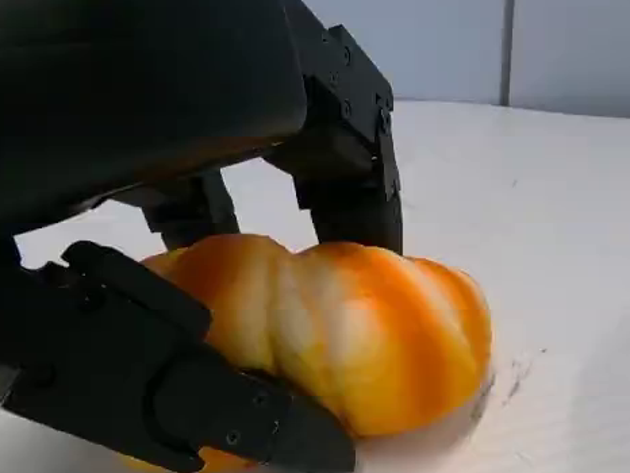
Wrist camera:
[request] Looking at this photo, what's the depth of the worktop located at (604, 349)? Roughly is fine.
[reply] 6 inches
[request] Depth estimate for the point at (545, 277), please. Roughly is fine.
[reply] 8 inches
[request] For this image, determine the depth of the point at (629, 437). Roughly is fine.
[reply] 5 inches
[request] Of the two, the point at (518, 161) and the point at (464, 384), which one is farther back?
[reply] the point at (518, 161)
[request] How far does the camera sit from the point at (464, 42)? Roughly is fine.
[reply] 17 inches
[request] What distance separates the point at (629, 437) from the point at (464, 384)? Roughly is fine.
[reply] 2 inches
